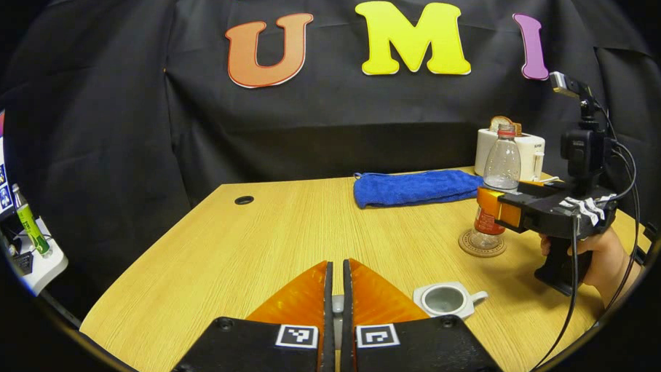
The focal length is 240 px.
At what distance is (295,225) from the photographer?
0.46 metres

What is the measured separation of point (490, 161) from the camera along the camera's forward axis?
0.939ft

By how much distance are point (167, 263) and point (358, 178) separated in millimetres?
517

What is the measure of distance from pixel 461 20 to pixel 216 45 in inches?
32.61

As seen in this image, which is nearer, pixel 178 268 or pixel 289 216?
pixel 178 268

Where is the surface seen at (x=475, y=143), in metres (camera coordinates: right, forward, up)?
(0.467, 0.637, 0.147)

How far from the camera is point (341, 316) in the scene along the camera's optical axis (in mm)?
85

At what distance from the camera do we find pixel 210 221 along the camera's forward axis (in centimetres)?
47.7

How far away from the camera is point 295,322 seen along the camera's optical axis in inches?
3.11

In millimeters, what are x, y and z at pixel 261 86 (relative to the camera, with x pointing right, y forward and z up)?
(-213, 626, 336)

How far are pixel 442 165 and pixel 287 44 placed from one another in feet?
2.17

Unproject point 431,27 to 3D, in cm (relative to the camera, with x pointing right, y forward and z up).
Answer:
(30.5, 50.2, 54.2)

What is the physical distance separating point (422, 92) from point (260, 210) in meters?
0.57

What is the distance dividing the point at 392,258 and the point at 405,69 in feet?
1.89

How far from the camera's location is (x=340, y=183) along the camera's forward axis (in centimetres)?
67.6

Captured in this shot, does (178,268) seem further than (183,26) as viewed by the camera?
No

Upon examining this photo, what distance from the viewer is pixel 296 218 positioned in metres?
0.50

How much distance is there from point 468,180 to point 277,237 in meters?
0.48

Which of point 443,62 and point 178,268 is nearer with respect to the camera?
point 178,268

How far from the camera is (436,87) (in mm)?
580

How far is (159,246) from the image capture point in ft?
1.18
